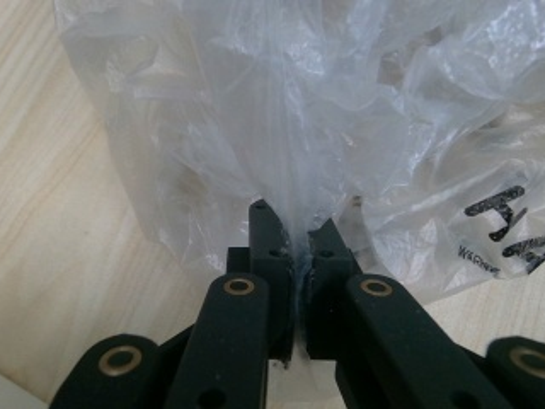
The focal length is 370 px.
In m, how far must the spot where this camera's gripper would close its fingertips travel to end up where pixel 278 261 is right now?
0.04

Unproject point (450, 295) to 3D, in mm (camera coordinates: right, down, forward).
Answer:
(52, 27, 112)

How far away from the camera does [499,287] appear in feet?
0.41

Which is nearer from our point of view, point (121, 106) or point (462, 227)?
point (462, 227)

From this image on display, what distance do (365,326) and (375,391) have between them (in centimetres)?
1.3

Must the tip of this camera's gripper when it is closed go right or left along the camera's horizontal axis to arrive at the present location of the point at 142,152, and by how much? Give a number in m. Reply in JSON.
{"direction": "left", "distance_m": 0.051}

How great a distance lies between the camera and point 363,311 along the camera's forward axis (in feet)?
0.22

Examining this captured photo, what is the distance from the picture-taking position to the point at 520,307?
0.423ft

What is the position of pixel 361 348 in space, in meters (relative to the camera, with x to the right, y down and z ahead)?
(0.015, 0.025, 0.065)

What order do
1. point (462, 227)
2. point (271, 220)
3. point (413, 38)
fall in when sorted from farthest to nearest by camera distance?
1. point (413, 38)
2. point (462, 227)
3. point (271, 220)

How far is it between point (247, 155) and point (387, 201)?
0.05 meters

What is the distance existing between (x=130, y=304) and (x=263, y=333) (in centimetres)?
9.1

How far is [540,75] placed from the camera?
134 millimetres

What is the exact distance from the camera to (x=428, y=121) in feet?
0.42

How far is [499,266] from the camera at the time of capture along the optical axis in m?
0.12

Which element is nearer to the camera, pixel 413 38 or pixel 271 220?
pixel 271 220

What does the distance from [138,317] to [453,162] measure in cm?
12.2

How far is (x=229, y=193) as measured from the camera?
0.12 meters

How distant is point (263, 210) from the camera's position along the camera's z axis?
0.330 feet

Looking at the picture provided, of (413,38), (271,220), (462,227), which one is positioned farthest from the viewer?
(413,38)

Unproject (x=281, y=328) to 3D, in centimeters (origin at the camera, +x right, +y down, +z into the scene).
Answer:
(0.2, 2.7, 8.1)

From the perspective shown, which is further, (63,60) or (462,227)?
(63,60)

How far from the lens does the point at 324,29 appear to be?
133 millimetres

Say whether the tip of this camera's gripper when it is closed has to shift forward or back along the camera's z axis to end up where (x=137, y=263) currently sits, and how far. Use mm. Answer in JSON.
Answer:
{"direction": "forward", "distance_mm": 22}

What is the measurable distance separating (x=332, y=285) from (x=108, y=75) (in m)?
0.12

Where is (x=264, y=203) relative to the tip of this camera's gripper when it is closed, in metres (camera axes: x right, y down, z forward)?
(-0.006, -0.008, -0.007)

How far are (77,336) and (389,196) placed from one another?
4.74 inches
